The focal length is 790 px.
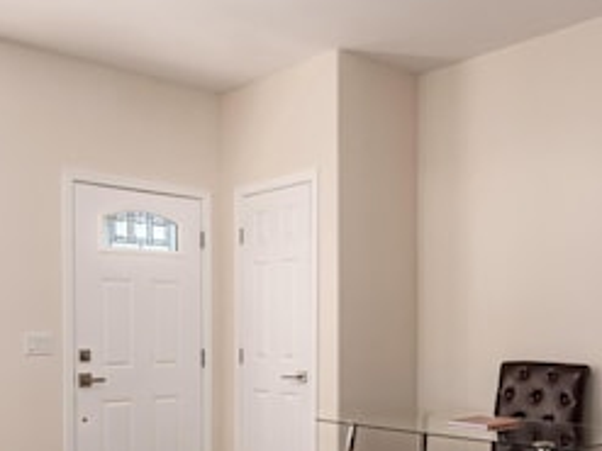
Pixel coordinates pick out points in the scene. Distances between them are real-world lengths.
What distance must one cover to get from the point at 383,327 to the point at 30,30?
101 inches

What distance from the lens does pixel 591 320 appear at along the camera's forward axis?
4139 mm

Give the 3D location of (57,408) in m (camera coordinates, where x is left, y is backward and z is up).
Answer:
(1.37, -4.22, -1.02)

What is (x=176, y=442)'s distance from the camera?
478 centimetres

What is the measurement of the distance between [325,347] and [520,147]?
1529mm

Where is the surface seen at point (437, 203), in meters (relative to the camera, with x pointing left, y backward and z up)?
(-0.80, -4.89, 0.12)

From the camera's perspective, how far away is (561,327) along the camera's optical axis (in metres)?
4.24

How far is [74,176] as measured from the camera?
14.6ft

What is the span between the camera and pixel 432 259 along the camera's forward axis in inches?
192

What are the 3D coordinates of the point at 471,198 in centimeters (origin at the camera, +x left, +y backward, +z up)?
(-96, -472, 14)

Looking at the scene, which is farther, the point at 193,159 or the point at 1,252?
the point at 193,159

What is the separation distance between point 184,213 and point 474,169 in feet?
5.80

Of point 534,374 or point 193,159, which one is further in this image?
point 193,159

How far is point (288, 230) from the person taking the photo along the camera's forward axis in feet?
15.6

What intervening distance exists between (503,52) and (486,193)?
79 centimetres

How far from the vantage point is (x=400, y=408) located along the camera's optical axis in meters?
4.65

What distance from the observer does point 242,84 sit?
5.12m

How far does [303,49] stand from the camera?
4558mm

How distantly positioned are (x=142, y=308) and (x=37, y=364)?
77 centimetres

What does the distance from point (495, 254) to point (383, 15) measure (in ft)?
4.78
